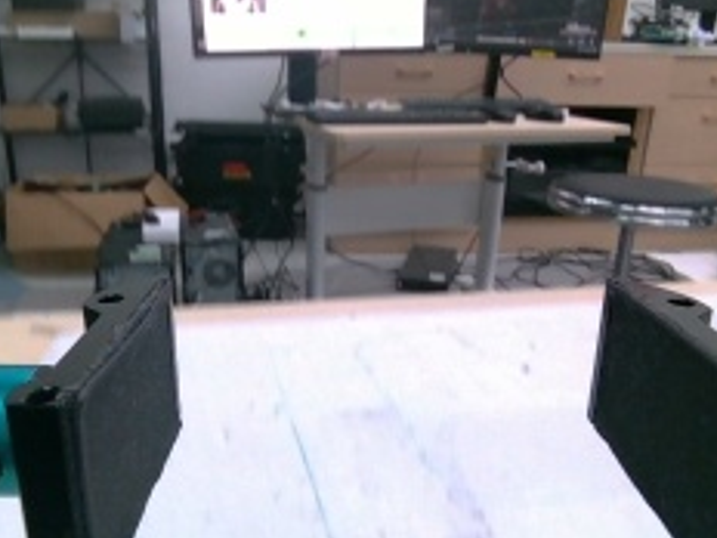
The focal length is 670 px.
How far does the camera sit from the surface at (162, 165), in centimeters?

Around 289 centimetres.

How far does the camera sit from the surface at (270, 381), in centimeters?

Around 37 centimetres.

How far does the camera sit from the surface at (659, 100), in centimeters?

Around 277 centimetres.

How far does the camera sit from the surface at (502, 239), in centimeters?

Around 289 centimetres.

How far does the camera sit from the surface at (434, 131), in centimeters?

Around 154 centimetres.

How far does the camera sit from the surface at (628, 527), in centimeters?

Around 26 centimetres.

